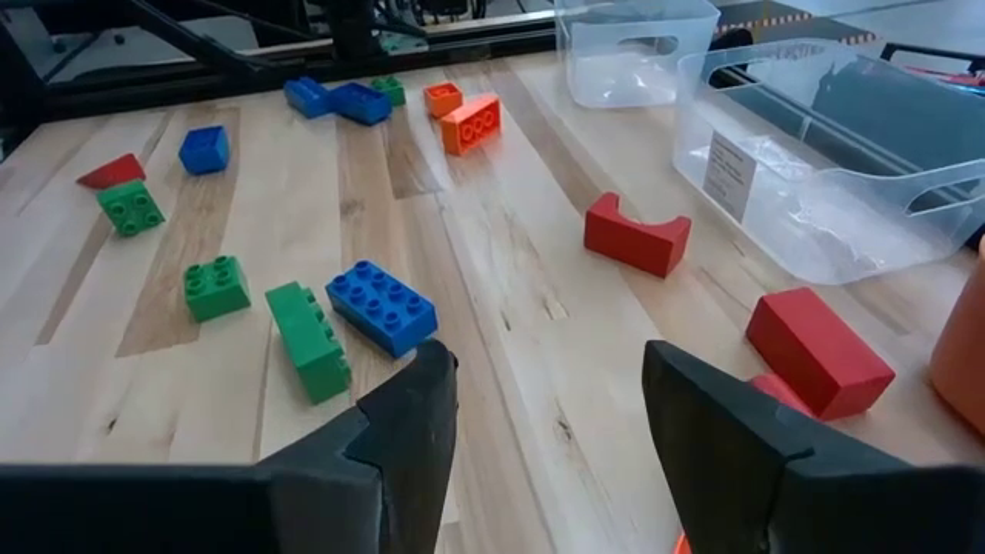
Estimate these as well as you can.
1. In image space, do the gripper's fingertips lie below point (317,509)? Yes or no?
no
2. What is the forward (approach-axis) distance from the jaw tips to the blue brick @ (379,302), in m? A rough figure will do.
roughly 0.16 metres
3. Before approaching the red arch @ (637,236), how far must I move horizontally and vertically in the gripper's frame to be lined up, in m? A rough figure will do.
0.08 metres right, 0.03 metres down
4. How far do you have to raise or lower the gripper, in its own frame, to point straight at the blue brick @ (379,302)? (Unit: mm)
54 millimetres down
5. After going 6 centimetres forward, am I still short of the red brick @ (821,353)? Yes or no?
yes
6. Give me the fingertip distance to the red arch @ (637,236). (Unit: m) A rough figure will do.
roughly 0.22 metres
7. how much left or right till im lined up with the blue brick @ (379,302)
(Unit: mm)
79 millimetres left
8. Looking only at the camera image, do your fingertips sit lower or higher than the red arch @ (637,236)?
lower
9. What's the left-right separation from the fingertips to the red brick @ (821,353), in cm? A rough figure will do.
14 centimetres right
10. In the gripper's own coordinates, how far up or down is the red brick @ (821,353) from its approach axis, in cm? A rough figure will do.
6 centimetres down
